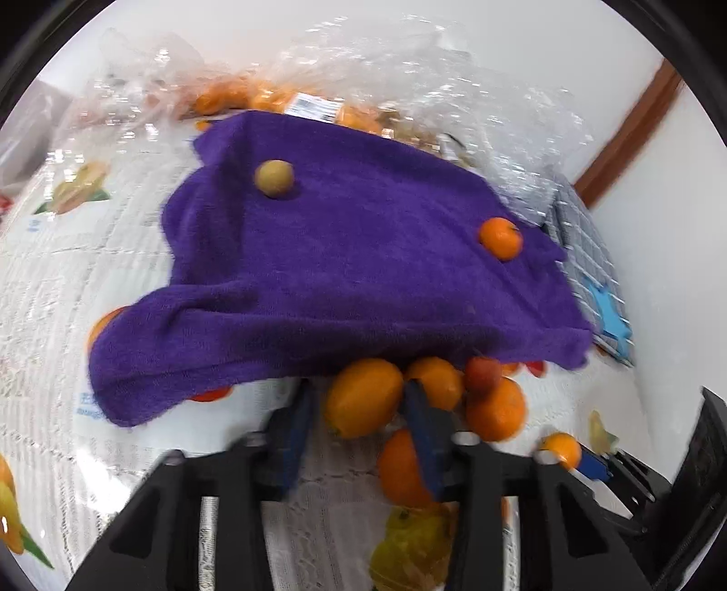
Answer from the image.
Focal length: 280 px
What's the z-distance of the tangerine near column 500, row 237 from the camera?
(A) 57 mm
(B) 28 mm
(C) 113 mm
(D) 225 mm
D
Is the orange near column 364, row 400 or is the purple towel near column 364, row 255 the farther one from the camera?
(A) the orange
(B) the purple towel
B
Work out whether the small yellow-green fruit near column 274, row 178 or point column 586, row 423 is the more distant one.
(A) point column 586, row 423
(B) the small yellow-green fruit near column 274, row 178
A
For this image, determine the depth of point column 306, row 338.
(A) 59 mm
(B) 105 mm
B
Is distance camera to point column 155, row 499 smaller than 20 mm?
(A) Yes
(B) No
B
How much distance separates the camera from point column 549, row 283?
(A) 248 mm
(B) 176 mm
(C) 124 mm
A
